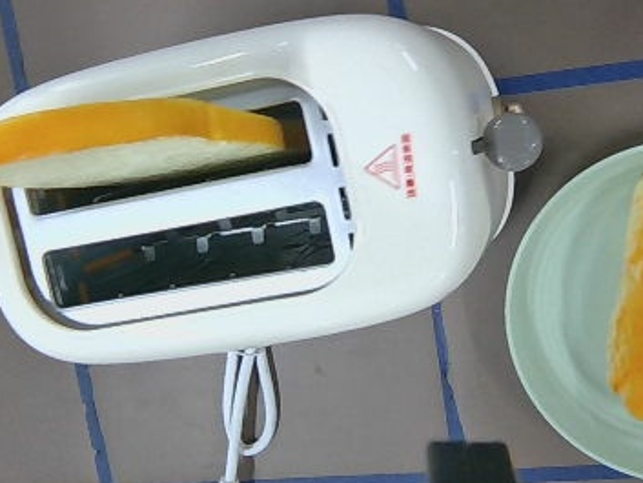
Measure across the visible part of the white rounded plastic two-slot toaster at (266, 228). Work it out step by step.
Physical size ≈ 12.6 cm
Edges: (228, 35), (289, 339)
Apparent size = √((289 − 228)² + (339 − 35)²) = 310 px
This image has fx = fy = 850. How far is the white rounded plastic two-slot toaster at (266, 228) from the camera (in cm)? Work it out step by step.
Distance = focal length × physical size / apparent size = 850 × 12.6 / 310 = 34.5 cm
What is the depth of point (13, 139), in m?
0.280
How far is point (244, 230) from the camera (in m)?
0.375
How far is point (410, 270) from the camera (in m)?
0.336
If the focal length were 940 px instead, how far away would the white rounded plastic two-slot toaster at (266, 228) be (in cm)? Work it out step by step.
Distance = focal length × physical size / apparent size = 940 × 12.6 / 310 = 38.2 cm
